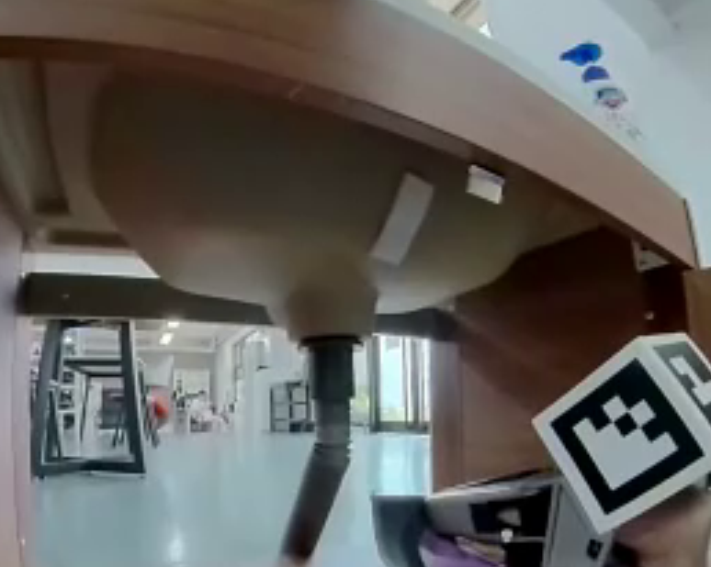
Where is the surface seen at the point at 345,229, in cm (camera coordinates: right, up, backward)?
(-0.6, 3.6, -28.1)

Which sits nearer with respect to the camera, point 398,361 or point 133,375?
point 133,375

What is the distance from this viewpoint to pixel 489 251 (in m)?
0.344

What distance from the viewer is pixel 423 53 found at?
20.0 cm

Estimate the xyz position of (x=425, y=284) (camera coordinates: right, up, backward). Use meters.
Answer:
(0.058, 0.000, -0.349)

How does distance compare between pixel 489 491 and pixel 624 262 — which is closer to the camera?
pixel 489 491

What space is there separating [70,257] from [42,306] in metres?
0.081

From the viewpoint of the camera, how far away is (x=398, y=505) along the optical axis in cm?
27.5

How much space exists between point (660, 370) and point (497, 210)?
0.180 m

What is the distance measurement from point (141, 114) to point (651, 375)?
0.991 feet

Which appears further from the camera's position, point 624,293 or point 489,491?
point 624,293

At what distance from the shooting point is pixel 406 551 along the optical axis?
0.844 feet

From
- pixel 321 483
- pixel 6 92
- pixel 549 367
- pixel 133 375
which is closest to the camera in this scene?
pixel 6 92

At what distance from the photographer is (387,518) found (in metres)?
0.273

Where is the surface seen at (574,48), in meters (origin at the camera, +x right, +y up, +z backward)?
(0.247, 0.275, -0.449)

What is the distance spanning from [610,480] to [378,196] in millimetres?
206

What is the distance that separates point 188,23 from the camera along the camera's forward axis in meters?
0.139

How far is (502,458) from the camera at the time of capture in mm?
493

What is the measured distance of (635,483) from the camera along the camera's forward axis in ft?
0.496

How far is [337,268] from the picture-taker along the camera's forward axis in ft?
0.993

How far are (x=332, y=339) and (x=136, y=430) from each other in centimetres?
155.1

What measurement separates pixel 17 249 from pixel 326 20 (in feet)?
1.190

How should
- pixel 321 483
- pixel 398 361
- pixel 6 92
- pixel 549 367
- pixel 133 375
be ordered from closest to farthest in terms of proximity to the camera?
pixel 6 92, pixel 321 483, pixel 549 367, pixel 133 375, pixel 398 361
